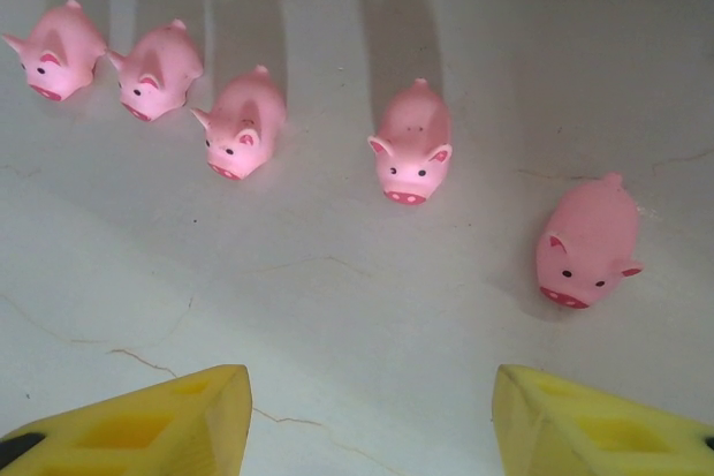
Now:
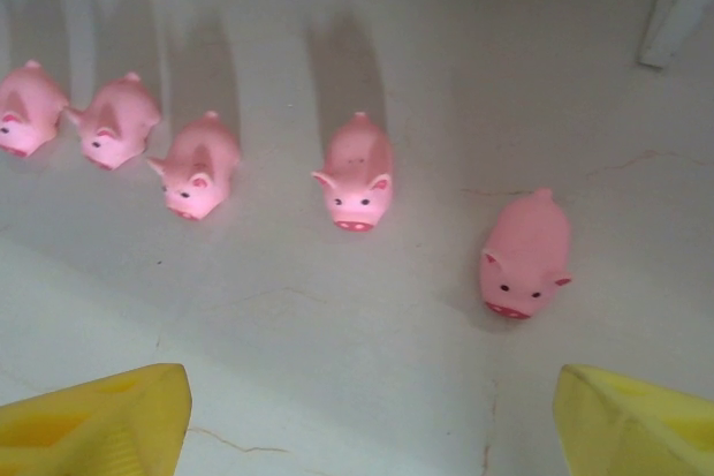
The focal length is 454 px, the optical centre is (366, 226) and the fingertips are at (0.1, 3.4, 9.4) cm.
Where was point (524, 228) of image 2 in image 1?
[593, 214]
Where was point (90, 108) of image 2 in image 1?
[133, 54]
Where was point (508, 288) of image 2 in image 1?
[571, 274]
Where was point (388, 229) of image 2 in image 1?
[437, 205]
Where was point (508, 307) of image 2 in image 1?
[567, 294]
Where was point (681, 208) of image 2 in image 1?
out of view
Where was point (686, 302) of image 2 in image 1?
out of view
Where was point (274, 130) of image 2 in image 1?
[323, 93]
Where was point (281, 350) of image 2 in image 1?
[319, 322]
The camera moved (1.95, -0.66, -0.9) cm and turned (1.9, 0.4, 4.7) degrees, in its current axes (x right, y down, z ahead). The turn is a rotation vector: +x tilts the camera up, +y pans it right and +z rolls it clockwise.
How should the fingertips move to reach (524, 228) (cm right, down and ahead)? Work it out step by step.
In image 1: (593, 214)
Lens distortion: small
Corrected for the turn = (593, 214) rotated by (-1.9, -0.4, -4.7) degrees = (588, 211)
Parallax in x = 588 − 524 = 64 px
Pixels from centre = 588 − 366 = 222 px
Depth = (focal length × move right − pixels from centre × move ahead) ÷ parallax = (454 × 1.95 − 222 × (-0.9)) ÷ 64 = (885.3 − (-199.8)) ÷ 64 = 1085.1 ÷ 64 = 17.0 cm
Right of the camera = (x − centre x) × depth ÷ focal length = (524 − 366) × 17.0 ÷ 454 = 5.9 cm
Down from the camera = (y − centre y) × depth ÷ focal length = (228 − 226) × 17.0 ÷ 454 = 0.1 cm
Offset = (right, down, depth) − fingertips = (5.9, 0.1, 17.0) − (0.1, 3.4, 9.4) = (5.8, -3.3, 7.6) cm
Is that point where the fingertips would close? no
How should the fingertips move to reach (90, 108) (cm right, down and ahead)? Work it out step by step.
In image 1: (133, 54)
Lens distortion: small
Corrected for the turn = (133, 54) rotated by (-1.9, -0.4, -4.7) degrees = (119, 90)
Parallax in x = 119 − 90 = 29 px
Pixels from centre = 119 − 366 = -247 px
Depth = (focal length × move right − pixels from centre × move ahead) ÷ parallax = (454 × 1.95 − (-247) × (-0.9)) ÷ 29 = (885.3 − 222.3) ÷ 29 = 663 ÷ 29 = 22.9 cm
Right of the camera ≈ -14.1 cm
Down from the camera ≈ -6.0 cm
Offset = (right, down, depth) − fingertips = (-14.1, -6.0, 22.9) − (0.1, 3.4, 9.4) = (-14.2, -9.4, 13.5) cm
Is that point where the fingertips would close? no
